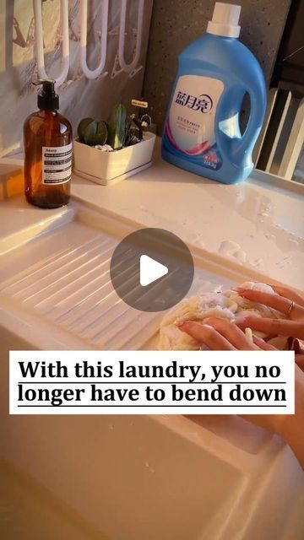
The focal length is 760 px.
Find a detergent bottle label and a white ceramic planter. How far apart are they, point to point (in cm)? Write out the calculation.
Detergent bottle label: at (195, 120), depth ≈ 135.9 cm
White ceramic planter: at (112, 160), depth ≈ 128.7 cm
Offset in the image plane ≈ 16.6 cm
Depth offset = 135.9 − 128.7 = 7.2 cm
Distance = √(offset in the image plane² + depth offset²) = √(16.6² + 7.2²) = 18.1 cm
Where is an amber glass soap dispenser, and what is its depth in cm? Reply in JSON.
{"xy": [47, 152], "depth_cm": 113.2}
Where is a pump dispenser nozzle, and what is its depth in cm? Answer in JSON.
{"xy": [47, 94], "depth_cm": 111.4}
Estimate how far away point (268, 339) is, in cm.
98.3
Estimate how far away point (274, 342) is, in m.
0.984
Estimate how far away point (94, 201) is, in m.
1.237
